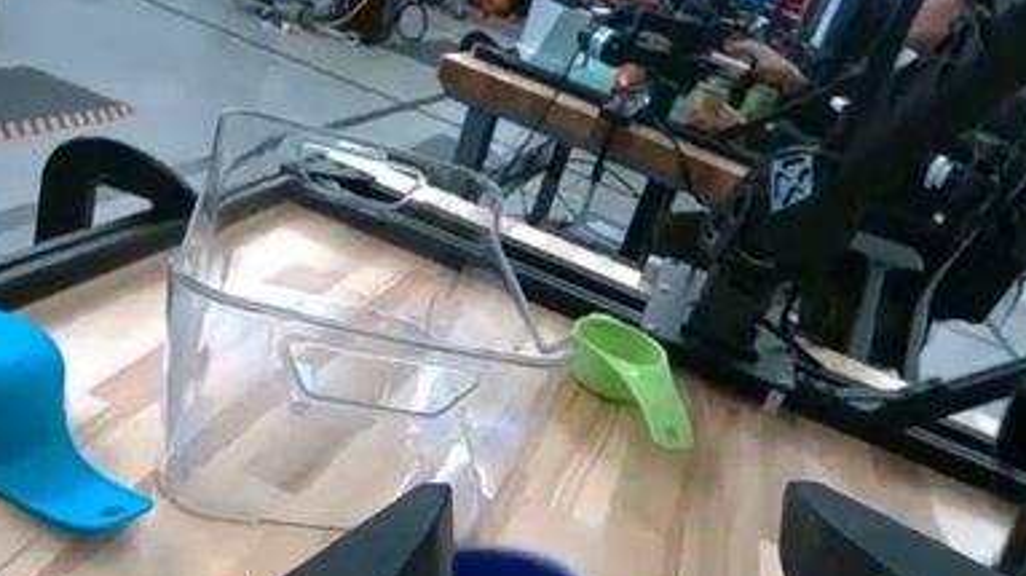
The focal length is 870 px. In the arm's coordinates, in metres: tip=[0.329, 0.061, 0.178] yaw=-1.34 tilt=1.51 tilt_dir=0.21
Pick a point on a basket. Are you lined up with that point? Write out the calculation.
Basket: pixel (368, 363)
Going straight down, the gripper lands: below the image
Offset right in the image ≈ -0.055 m
Offset up in the image ≈ 0.216 m
Image right, in the arm's axes = (cos(yaw), sin(yaw)) = (cos(-1.34), sin(-1.34)) = (0.229, -0.973)
Image up, in the arm's axes = (-sin(yaw), cos(yaw)) = (0.973, 0.229)
Move = offset right * image right + offset up * image up = -0.055 * (0.229, -0.973) + 0.216 * (0.973, 0.229) = (0.198, 0.103) m
New position = tip + move = (0.329, 0.061) + (0.198, 0.103) = (0.527, 0.164) m
Length of the move = sqrt(0.198^2 + 0.103^2) = 0.223 m
Lined up (within 0.02 m)? 0.223 >= 0.02, so no
